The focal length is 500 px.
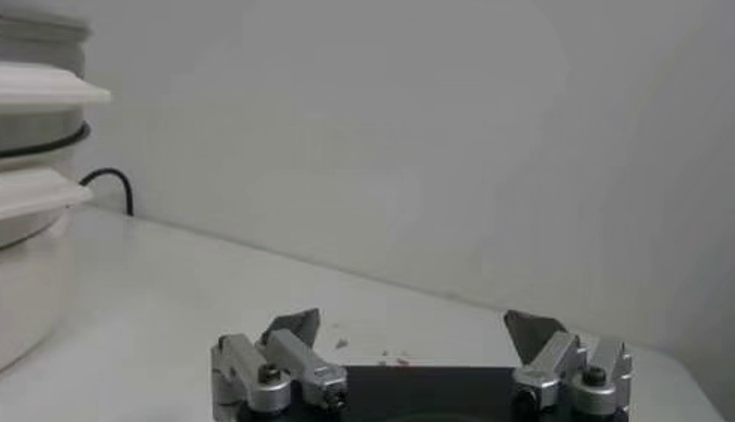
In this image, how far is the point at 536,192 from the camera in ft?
1.664

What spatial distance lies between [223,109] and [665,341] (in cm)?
54.8

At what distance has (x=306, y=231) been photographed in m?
0.586

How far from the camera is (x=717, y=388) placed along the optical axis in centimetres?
50.5

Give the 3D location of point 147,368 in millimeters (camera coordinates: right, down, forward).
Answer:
(-153, 110, 353)

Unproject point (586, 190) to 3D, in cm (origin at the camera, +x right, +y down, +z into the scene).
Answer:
(22.3, -2.1, 49.4)

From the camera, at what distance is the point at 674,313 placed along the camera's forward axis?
50.0cm

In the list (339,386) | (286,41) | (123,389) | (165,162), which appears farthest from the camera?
(165,162)

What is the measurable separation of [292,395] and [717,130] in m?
0.482

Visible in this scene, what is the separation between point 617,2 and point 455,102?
0.574ft

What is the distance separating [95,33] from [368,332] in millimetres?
479

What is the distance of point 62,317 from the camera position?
395 mm

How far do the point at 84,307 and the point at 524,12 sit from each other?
474 mm

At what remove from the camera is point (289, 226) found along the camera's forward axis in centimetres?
59.0

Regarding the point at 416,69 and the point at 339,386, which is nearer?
the point at 339,386

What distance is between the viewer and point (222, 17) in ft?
1.820

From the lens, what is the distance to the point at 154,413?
313 mm

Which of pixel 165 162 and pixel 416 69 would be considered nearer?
pixel 416 69

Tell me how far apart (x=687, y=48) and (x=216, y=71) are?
48.5cm

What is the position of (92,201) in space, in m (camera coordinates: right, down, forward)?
(-0.349, -0.012, 0.644)

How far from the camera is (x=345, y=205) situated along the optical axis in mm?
566

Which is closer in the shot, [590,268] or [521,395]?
[521,395]

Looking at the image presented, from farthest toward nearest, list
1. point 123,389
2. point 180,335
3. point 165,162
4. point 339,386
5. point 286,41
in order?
point 165,162 > point 286,41 > point 180,335 > point 123,389 > point 339,386
